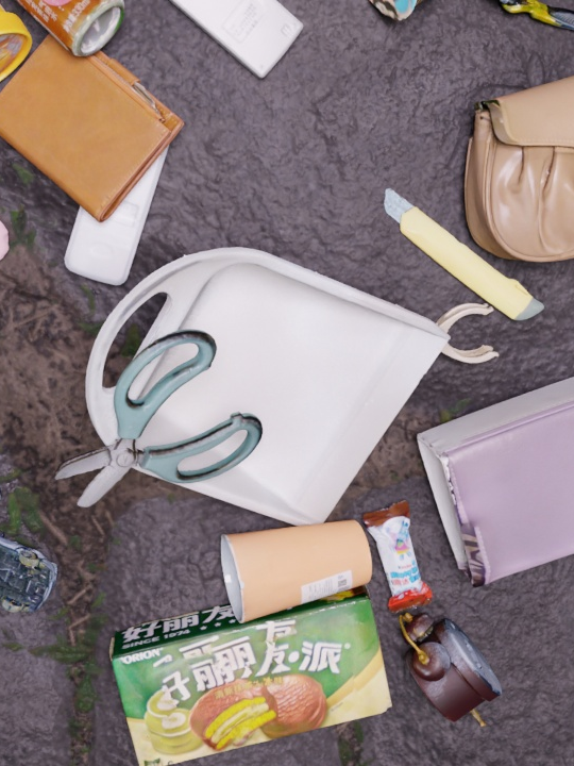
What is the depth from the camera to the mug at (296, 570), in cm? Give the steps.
Edge pixels: (223, 580), (370, 548)
True span across the view ≈ 13.4 cm
Span in the image = √((370 − 223)² + (580 − 548)²) = 150 px
Focal length ≈ 980 px
Distance = focal length × true span / span in the image = 980 × 13.4 / 150 = 87.5 cm
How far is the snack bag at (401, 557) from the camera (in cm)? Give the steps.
Edge pixels: (384, 508), (413, 608)
True span across the view ≈ 9.6 cm
Span in the image = √((413 − 384)² + (608 − 508)²) = 104 px
Distance = focal length × true span / span in the image = 980 × 9.6 / 104 = 90.5 cm
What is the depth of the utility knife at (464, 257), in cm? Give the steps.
Edge pixels: (383, 204), (534, 316)
True span across the view ≈ 16.5 cm
Span in the image = √((534 − 383)² + (316 − 204)²) = 188 px
Distance = focal length × true span / span in the image = 980 × 16.5 / 188 = 86.0 cm
